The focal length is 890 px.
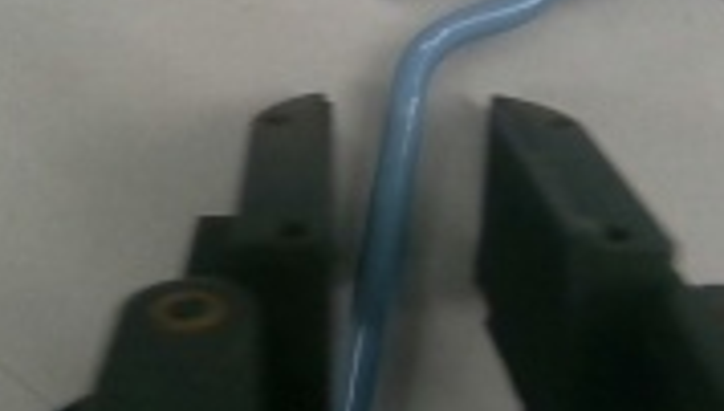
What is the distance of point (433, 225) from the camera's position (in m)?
0.113

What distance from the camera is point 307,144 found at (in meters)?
0.086

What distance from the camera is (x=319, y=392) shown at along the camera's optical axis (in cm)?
7.5

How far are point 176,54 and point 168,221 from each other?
0.021 metres

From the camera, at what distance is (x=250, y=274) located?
7.2 cm

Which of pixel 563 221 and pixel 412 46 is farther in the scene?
pixel 412 46

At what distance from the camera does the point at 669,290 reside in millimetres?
72

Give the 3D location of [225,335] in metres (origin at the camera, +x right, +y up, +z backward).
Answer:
(-0.010, -0.010, -0.067)

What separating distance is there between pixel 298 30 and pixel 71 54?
2.9cm

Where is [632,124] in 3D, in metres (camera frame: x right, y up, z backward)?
(0.034, 0.010, -0.112)

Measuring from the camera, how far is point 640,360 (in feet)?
0.240

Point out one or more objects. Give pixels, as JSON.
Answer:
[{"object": "blue hanger", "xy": [392, 148]}]

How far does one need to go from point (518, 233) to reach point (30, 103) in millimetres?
65

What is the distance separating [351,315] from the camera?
0.111 meters

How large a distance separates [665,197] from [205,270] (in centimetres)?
6.3

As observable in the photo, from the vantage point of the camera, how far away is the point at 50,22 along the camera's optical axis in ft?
0.358

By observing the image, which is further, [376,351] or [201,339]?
[376,351]
